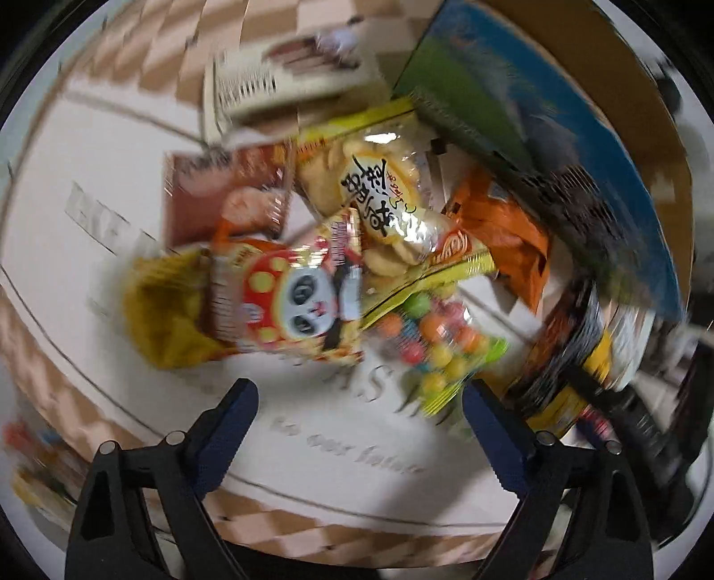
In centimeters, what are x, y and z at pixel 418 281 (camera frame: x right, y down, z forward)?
(3.4, -1.3, 15.4)

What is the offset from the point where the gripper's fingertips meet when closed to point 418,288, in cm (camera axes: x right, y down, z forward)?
(3.5, -4.3, 2.5)

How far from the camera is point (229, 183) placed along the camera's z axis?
153 millimetres

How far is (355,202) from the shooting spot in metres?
0.146

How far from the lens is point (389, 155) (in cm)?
15.2

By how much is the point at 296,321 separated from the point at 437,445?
0.160 meters

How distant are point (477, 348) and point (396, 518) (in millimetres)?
191

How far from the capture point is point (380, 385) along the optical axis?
0.185 metres

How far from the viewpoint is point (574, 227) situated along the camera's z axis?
0.572ft

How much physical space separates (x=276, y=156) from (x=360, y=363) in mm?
149

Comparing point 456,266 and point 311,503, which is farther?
point 311,503

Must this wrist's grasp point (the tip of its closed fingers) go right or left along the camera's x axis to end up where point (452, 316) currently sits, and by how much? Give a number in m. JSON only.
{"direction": "right", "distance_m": 0.062}

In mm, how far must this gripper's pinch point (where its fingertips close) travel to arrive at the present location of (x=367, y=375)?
54

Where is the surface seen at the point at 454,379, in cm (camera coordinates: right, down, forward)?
(6.8, 5.4, 18.1)

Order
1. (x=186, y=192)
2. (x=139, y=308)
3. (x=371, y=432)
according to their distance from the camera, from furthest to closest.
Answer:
(x=371, y=432), (x=186, y=192), (x=139, y=308)

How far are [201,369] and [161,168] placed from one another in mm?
150

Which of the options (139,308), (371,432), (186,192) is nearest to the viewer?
(139,308)

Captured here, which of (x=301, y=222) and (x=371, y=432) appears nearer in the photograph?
(x=301, y=222)

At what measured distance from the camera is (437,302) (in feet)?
0.558

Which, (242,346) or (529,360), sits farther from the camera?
(529,360)

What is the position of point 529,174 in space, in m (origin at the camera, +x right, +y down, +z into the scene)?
(0.126, -0.094, 0.156)

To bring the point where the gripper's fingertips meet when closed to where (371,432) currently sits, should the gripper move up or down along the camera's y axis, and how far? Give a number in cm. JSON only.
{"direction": "down", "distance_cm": 6.2}

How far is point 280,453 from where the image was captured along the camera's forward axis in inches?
7.14

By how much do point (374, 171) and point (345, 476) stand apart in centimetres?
22.3

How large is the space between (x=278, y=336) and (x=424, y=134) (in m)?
0.168

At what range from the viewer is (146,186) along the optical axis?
14.2 centimetres

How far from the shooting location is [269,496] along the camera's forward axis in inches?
7.33
